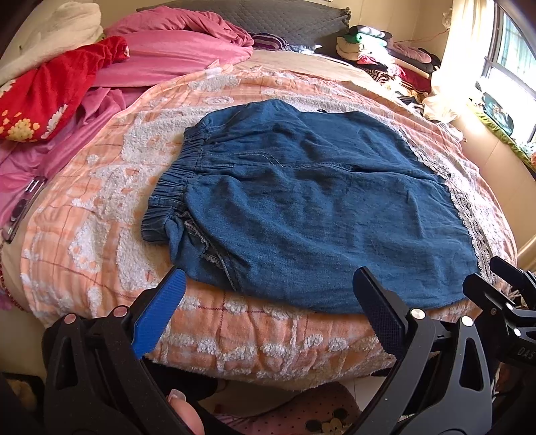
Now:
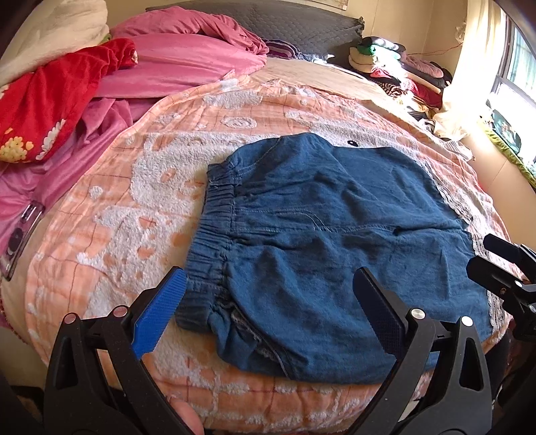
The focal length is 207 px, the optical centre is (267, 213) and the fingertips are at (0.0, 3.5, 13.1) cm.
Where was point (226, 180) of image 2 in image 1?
[198, 136]
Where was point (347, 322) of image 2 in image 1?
[295, 236]
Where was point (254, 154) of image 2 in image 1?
[224, 117]
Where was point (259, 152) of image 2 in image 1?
[229, 115]
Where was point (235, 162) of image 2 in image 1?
[206, 122]
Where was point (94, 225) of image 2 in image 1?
[89, 178]
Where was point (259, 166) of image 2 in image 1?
[228, 125]
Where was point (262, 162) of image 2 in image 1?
[230, 122]
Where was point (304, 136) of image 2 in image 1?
[269, 101]
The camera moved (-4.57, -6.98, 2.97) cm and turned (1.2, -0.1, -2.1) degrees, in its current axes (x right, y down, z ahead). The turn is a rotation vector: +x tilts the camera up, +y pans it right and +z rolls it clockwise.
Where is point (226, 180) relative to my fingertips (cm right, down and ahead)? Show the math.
Match in image 1: (198, 136)
Lens distortion: too large to triangulate
Depth ≈ 24.6 cm
Right of the camera ≈ -4.9 cm
Down from the camera ≈ -4.1 cm
From the fingertips = (right, down, depth) − fingertips = (-4.9, -4.1, 24.6) − (0.0, 3.5, 13.1) = (-4.9, -7.6, 11.5) cm
Is that point where the fingertips would close? no
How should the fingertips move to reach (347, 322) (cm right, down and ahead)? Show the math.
Match in image 1: (295, 236)
Lens distortion: too large to triangulate
Depth ≈ 15.3 cm
Right of the camera ≈ 7.0 cm
Down from the camera ≈ 9.5 cm
From the fingertips = (right, down, depth) − fingertips = (7.0, 9.5, 15.3) − (0.0, 3.5, 13.1) = (7.0, 6.0, 2.2) cm
Is that point where the fingertips would close? no
